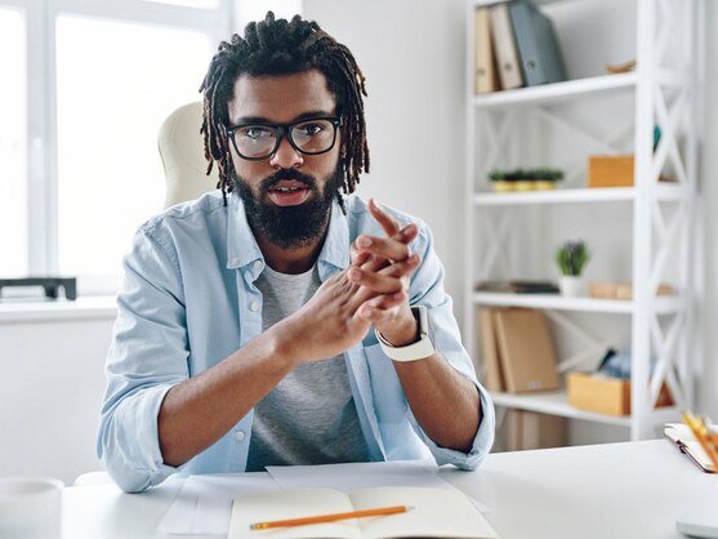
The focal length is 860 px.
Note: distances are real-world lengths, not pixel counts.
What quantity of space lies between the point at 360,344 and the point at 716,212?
160 centimetres

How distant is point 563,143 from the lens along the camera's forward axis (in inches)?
117

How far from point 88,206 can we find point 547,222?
157cm

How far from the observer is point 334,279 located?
1.11 metres

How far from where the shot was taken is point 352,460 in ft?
4.43

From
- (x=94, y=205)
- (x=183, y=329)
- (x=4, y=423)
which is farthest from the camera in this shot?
(x=94, y=205)

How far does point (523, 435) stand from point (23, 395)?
160cm

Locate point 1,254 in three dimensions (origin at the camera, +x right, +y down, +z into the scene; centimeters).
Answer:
(-111, -5, 264)

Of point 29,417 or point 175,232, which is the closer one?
point 175,232

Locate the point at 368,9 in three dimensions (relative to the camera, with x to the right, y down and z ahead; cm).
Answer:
(3, -86, 283)

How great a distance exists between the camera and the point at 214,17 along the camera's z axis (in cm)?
298

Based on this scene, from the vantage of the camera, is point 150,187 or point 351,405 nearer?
point 351,405

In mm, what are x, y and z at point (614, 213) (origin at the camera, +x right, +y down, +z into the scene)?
(831, -183, 2805)

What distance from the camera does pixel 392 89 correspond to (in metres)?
2.90

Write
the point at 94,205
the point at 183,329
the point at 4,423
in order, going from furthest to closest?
the point at 94,205
the point at 4,423
the point at 183,329

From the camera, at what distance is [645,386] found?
2.47 meters

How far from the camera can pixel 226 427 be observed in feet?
3.61

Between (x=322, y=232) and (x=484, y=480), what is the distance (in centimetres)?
50

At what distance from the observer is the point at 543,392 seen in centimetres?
290

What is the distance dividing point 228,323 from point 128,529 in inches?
18.3

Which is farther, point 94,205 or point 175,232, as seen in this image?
point 94,205

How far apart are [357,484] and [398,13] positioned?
7.22 feet

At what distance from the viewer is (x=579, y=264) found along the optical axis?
2.72m
